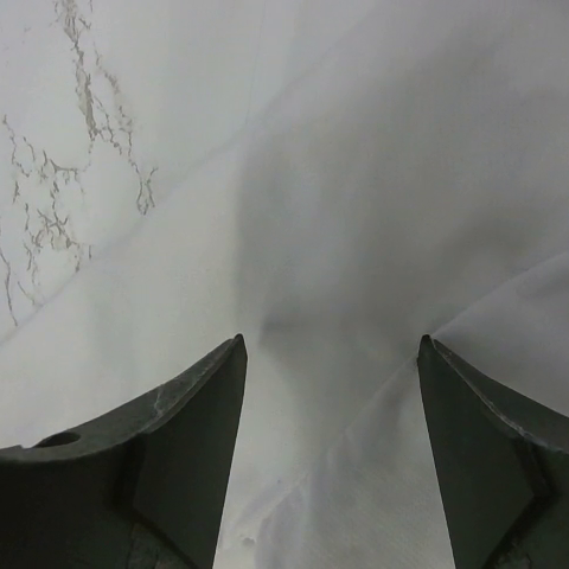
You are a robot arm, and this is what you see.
Distance from the fingertips to the white cloth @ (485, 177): 73 millimetres.
